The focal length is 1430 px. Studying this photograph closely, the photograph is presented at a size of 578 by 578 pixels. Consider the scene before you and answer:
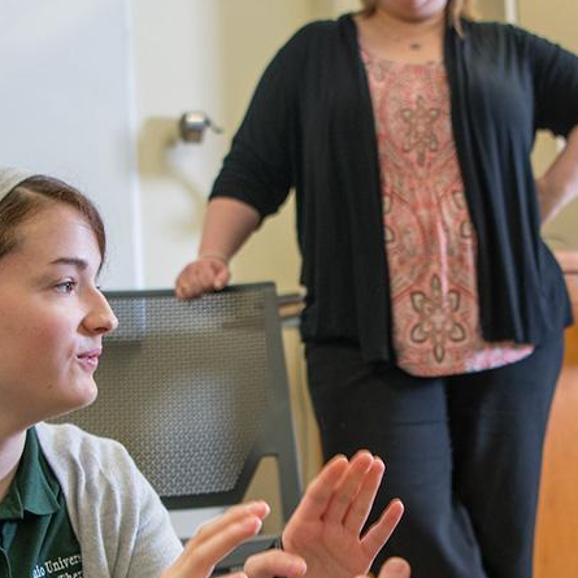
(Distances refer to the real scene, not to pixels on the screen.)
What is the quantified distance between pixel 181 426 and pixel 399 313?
58cm

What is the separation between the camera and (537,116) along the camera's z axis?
318 centimetres

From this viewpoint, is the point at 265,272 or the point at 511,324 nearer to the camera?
the point at 511,324

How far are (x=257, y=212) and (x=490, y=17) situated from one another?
2231mm

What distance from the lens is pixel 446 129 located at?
114 inches

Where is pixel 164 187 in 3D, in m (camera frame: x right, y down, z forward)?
(-0.39, -0.32, 4.60)

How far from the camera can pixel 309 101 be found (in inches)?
117

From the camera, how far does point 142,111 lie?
15.1 feet

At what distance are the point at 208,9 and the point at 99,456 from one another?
3.22 meters

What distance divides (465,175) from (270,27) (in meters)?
2.19

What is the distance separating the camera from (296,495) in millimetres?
3037

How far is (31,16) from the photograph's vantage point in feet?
14.4

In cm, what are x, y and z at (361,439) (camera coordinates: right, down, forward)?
(14, 29, 278)

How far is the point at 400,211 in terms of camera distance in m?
2.85

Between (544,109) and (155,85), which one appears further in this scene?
(155,85)

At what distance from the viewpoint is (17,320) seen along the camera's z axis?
167 cm

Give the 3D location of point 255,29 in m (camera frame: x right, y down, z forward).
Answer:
(-0.11, -0.86, 4.88)

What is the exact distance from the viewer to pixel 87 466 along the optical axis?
68.1 inches

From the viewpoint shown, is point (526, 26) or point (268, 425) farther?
point (526, 26)

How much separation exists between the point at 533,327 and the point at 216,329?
2.32 ft

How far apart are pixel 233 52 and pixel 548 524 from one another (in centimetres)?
198
